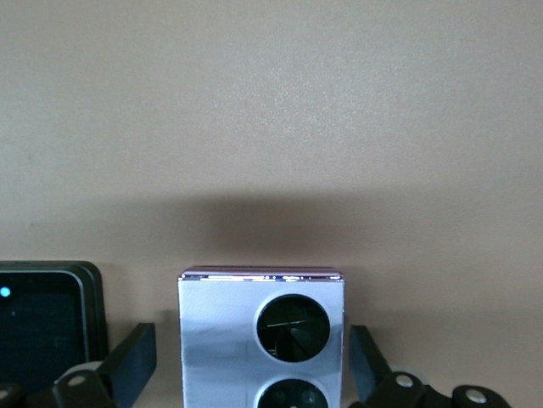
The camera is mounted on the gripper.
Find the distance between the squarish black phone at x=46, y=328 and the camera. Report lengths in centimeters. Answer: 15.1 centimetres
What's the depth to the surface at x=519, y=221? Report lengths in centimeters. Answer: 14.9 centimetres
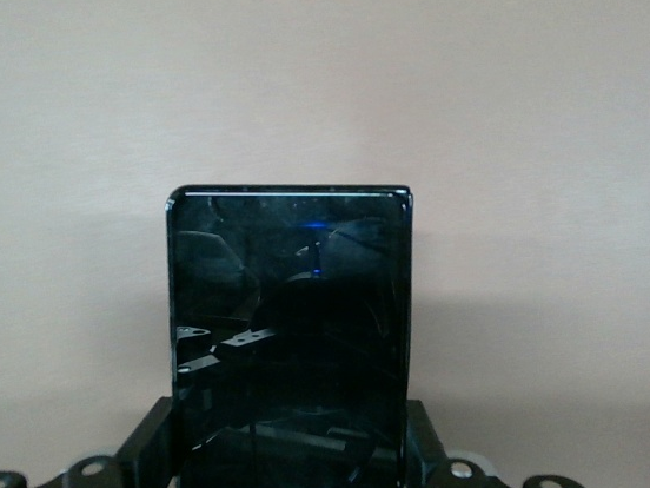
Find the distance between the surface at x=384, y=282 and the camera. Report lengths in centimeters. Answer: 12.8 centimetres
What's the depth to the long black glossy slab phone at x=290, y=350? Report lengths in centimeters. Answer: 13.0 centimetres
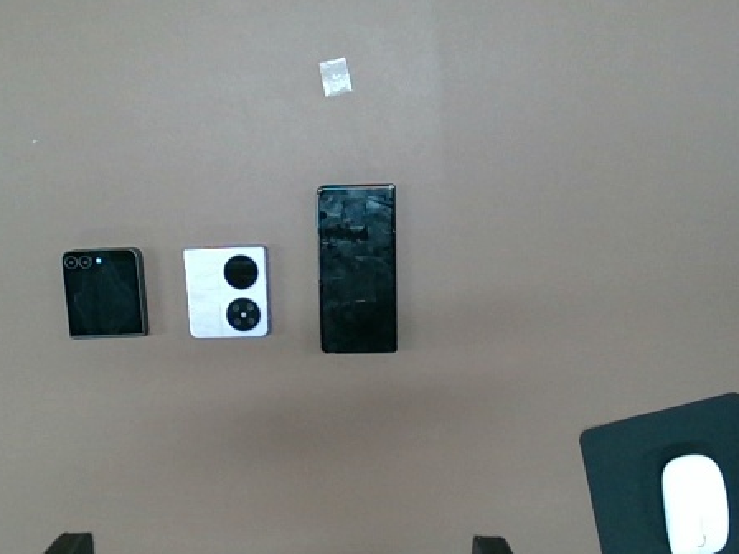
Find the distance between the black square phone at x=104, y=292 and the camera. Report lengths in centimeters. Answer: 58.0 centimetres
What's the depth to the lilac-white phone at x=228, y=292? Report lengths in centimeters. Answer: 58.7 centimetres
